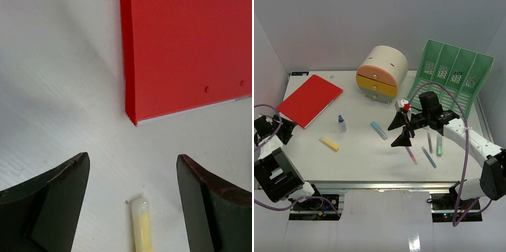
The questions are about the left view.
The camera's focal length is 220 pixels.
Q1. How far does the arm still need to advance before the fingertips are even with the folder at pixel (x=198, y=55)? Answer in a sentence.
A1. The forward distance from the fingertips along the gripper's pointing direction to the folder at pixel (x=198, y=55) is 14.8 cm.

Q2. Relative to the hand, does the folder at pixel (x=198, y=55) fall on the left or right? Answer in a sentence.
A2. With the gripper as reference, the folder at pixel (x=198, y=55) sits to the right.

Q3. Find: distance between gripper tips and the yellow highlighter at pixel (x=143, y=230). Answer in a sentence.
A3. The gap between the jaw tips and the yellow highlighter at pixel (x=143, y=230) is about 16.7 cm.

